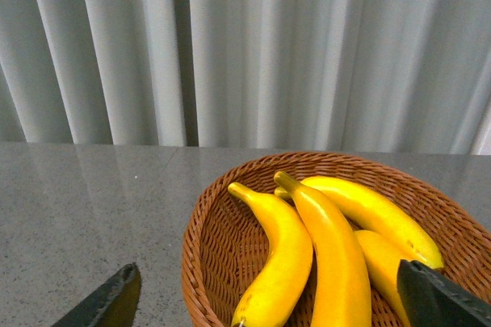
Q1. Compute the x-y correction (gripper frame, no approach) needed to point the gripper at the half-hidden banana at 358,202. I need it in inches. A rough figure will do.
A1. right by 5 and down by 4

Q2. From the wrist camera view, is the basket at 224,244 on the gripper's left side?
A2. Yes.

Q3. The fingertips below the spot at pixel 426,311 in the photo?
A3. No.

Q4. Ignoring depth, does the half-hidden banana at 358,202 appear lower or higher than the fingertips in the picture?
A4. Higher.

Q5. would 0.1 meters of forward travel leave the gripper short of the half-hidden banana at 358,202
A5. Yes.

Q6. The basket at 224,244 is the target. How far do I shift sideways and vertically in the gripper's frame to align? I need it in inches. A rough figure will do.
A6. left by 1 and down by 5

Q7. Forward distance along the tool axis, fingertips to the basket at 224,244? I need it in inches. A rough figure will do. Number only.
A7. 7

